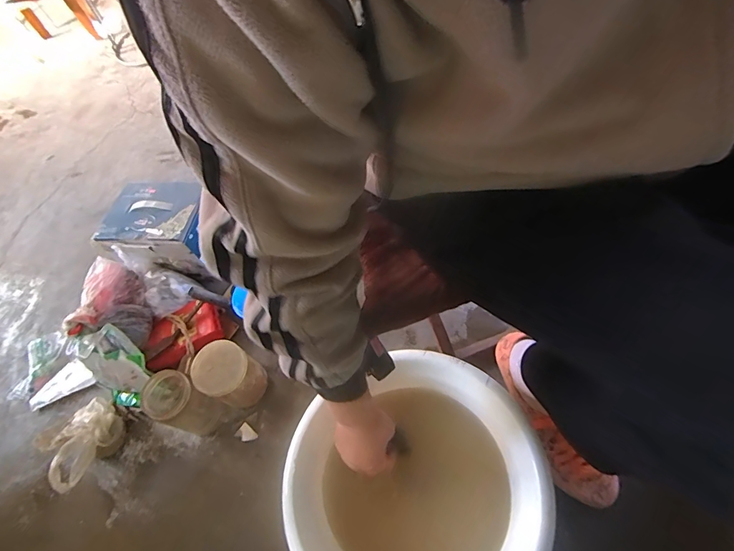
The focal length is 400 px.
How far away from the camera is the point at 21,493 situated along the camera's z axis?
2.198ft

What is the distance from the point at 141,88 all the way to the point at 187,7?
150.7cm

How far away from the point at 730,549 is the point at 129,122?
1.658 meters

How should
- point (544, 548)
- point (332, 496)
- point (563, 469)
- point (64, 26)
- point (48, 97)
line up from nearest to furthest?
point (544, 548), point (563, 469), point (332, 496), point (48, 97), point (64, 26)

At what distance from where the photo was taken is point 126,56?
143.3 cm

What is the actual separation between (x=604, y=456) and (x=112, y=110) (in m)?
1.568

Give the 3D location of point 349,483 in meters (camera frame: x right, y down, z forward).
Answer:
(-0.027, 0.322, 0.618)

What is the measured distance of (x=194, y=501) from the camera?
625 millimetres

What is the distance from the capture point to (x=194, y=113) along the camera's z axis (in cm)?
18.2

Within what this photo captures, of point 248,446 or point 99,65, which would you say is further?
point 99,65

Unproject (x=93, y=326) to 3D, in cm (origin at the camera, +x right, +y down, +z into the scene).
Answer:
(-47.5, 8.9, 69.4)

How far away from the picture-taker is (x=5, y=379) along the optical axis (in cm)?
78.3

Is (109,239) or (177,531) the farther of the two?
(109,239)

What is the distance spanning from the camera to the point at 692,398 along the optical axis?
0.411m

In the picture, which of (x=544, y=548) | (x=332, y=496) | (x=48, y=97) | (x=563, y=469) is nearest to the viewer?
(x=544, y=548)

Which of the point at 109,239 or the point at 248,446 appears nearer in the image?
the point at 248,446

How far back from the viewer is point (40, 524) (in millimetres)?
644

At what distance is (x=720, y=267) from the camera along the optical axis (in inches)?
16.68

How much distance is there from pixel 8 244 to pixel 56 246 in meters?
0.176

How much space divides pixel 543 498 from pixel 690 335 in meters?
0.241

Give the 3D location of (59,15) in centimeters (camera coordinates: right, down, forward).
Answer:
(-123.4, -104.2, 160.1)

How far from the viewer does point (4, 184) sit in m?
1.139

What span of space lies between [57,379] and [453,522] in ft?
2.441
